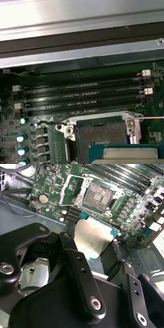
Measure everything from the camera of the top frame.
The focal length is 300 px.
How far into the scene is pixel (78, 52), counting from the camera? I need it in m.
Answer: 0.199 metres
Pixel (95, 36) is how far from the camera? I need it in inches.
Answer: 7.8 inches
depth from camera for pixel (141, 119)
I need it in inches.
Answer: 13.3 inches
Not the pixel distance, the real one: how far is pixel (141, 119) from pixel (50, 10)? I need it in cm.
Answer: 17.8 centimetres
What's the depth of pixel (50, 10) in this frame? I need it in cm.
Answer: 37.8 centimetres
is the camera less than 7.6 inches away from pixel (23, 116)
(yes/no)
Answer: no
